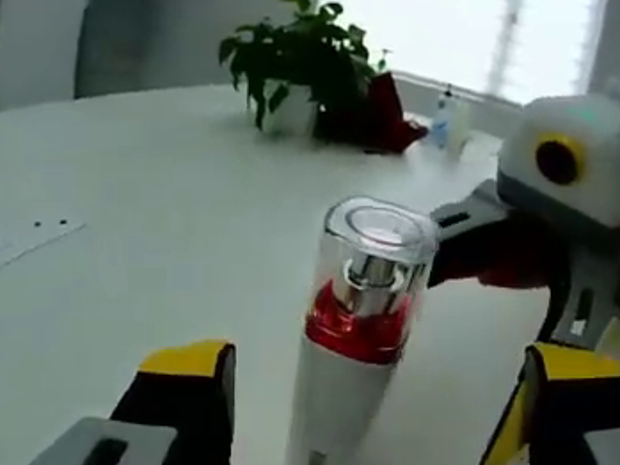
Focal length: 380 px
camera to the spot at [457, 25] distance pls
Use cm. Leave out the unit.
188.2
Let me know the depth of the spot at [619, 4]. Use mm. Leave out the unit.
1359
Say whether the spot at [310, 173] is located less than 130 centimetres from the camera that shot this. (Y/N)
Y.
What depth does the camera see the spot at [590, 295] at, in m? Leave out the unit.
0.145
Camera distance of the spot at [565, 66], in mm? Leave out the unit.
1710
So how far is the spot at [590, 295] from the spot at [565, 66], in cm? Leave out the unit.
232.0
